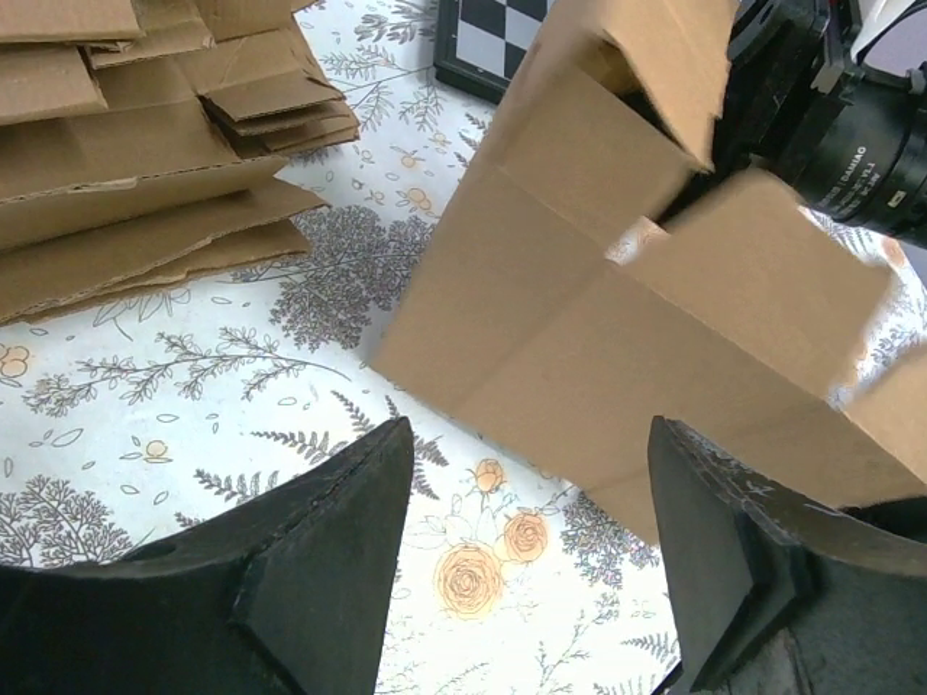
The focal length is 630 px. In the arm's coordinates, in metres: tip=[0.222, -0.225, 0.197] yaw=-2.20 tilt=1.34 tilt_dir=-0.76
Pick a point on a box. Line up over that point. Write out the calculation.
Box: at (558, 343)
Going straight down, the gripper lands at: (337, 535)
Gap right in the image ~ 0.047 m
Gap up in the image ~ 0.061 m
Image right, in the arm's axes = (cos(yaw), sin(yaw)) = (cos(-2.20), sin(-2.20)) = (-0.589, -0.808)
Image up, in the arm's axes = (-sin(yaw), cos(yaw)) = (0.808, -0.589)
Move = gap right * image right + gap up * image up = 0.047 * (-0.589, -0.808) + 0.061 * (0.808, -0.589) = (0.022, -0.074) m
Target = tip + move = (0.222, -0.225) + (0.022, -0.074) = (0.244, -0.299) m
Distance to move = sqrt(0.022**2 + (-0.074)**2) = 0.077 m
Lined up to begin with (within 0.02 m)? 0.077 >= 0.02, so no
